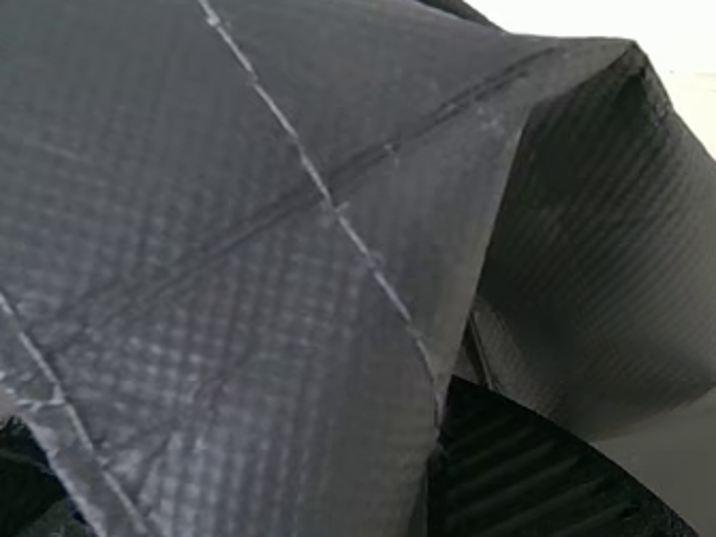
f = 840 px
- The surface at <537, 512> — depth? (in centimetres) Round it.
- ~8 centimetres
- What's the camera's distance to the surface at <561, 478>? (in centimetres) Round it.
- ~9 centimetres
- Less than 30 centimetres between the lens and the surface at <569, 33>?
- No
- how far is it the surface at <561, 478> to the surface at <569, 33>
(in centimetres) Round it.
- ~49 centimetres
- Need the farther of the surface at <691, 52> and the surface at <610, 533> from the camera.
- The surface at <691, 52>
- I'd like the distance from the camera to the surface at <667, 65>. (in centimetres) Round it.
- ~51 centimetres
